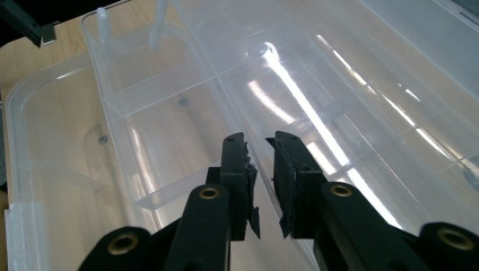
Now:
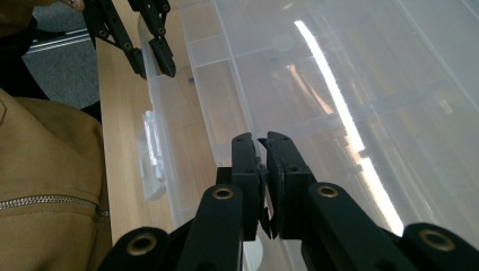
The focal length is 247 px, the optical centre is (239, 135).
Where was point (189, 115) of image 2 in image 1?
[100, 178]
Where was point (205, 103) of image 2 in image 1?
[115, 161]
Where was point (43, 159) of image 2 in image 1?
out of view
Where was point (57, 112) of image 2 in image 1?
out of view
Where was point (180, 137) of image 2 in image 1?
[91, 203]
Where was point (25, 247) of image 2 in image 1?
out of view
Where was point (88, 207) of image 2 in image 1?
out of view
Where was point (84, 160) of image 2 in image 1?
out of view
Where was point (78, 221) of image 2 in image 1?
out of view
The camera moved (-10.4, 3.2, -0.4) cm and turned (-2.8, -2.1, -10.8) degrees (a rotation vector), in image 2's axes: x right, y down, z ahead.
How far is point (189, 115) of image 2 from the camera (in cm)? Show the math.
Match in image 1: (100, 178)
Lens distortion: small
With the camera's turn undone = (100, 178) rotated by (2.8, 2.1, 10.8) degrees = (108, 140)
Parallax in x = 108 - 189 = -81 px
Pixels from centre = 108 - 239 = -131 px
Depth = (focal length × move right - pixels from centre × move ahead) / parallax = (247 × (-10.4) - (-131) × (-0.4)) / (-81) = (-2568.8 - 52.4) / (-81) = -2621.2 / (-81) = 32.4 cm
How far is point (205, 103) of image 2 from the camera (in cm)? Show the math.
Match in image 1: (115, 161)
Lens distortion: small
With the camera's turn undone = (115, 161) rotated by (2.8, 2.1, 10.8) degrees = (125, 126)
Parallax in x = 125 - 205 = -80 px
Pixels from centre = 125 - 239 = -114 px
Depth = (focal length × move right - pixels from centre × move ahead) / parallax = (247 × (-10.4) - (-114) × (-0.4)) / (-80) = (-2568.8 - 45.6) / (-80) = -2614.4 / (-80) = 32.7 cm
